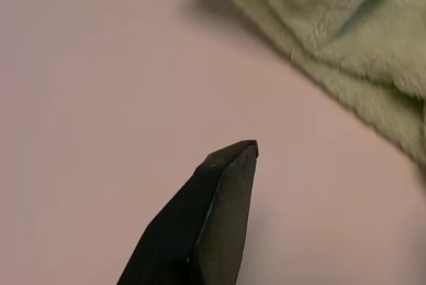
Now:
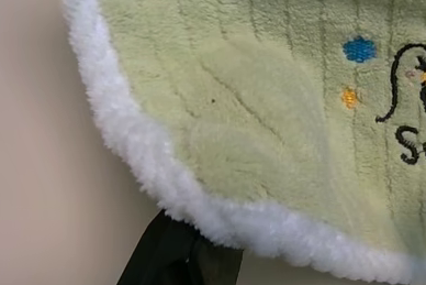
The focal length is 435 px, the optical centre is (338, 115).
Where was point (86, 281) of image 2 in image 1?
hidden
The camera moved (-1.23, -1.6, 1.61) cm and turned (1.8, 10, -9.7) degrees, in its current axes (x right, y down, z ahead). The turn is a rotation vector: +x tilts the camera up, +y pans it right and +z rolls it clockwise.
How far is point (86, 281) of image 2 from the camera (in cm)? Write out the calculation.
In image 1: hidden, so can't triangulate
Depth by eye ≈ 13.6 cm
